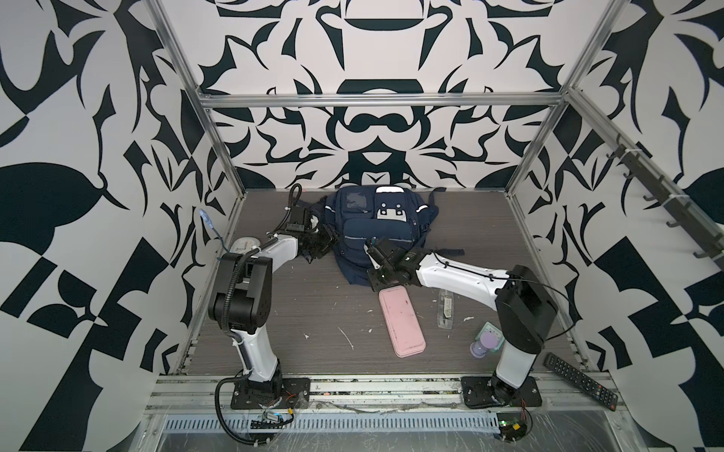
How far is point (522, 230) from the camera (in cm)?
117.1
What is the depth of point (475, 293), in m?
0.54
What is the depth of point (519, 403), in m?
0.74
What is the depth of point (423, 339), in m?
0.82
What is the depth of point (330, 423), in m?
0.71
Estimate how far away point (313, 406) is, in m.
0.74
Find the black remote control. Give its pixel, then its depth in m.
(569, 373), 0.777 m
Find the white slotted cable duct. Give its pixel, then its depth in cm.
(450, 420), 72.3 cm
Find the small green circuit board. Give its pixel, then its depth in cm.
(516, 431), 71.7 cm
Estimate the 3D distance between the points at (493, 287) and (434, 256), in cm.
14.7
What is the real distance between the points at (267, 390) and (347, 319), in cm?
30.1
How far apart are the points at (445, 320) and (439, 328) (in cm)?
3.0
